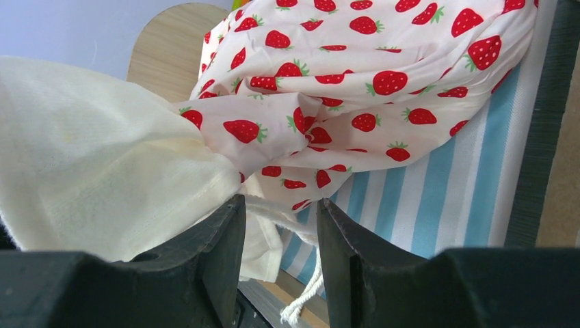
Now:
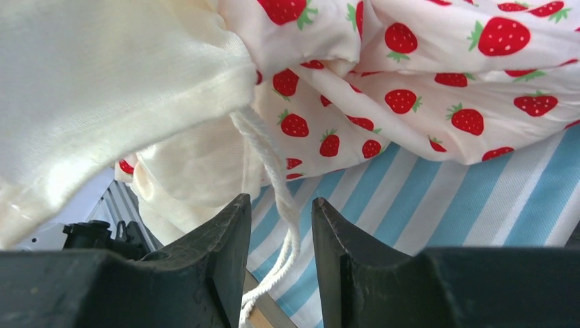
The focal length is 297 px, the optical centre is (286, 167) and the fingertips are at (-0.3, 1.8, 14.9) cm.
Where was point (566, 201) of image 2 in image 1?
[507, 134]
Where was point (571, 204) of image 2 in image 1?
[511, 135]
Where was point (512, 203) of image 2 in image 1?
[472, 151]
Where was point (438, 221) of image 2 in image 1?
[421, 192]
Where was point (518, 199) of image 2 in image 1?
[475, 147]
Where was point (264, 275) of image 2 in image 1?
[308, 279]
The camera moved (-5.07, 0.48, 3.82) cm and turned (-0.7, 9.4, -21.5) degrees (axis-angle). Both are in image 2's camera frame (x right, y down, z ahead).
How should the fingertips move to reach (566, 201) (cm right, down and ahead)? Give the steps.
Same point in image 1: (507, 134)
Lens distortion: small
Corrected for the turn = (507, 134) rotated by (0.7, -9.4, 21.5) degrees = (438, 201)
Parallax in x = 438 - 566 = -128 px
Pixels from centre = 438 - 286 = 152 px
Depth = (focal length * move right - pixels from centre * move ahead) / parallax = (297 * (-5.07) - 152 * 3.82) / (-128) = (-1505.79 - 580.64) / (-128) = -2086.43 / (-128) = 16.3 cm
Right of the camera ~ 15.6 cm
Down from the camera ~ 1.9 cm
Offset = (right, down, depth) - fingertips = (15.6, 1.9, 16.3) - (-0.3, 1.8, 14.9) = (15.9, 0.1, 1.4) cm
Is that point where the fingertips would close? no
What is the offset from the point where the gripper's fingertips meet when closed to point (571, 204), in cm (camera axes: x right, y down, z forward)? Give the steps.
Same point in image 1: (511, 135)
Lens distortion: small
Corrected for the turn = (511, 135) rotated by (0.7, -9.4, 21.5) degrees = (440, 203)
Parallax in x = 440 - 571 = -131 px
Pixels from centre = 440 - 286 = 154 px
Depth = (focal length * move right - pixels from centre * move ahead) / parallax = (297 * (-5.07) - 154 * 3.82) / (-131) = (-1505.79 - 588.28) / (-131) = -2094.07 / (-131) = 16.0 cm
Right of the camera ~ 15.6 cm
Down from the camera ~ 2.0 cm
Offset = (right, down, depth) - fingertips = (15.6, 2.0, 16.0) - (-0.3, 1.8, 14.9) = (15.9, 0.2, 1.1) cm
Is that point where the fingertips would close? no
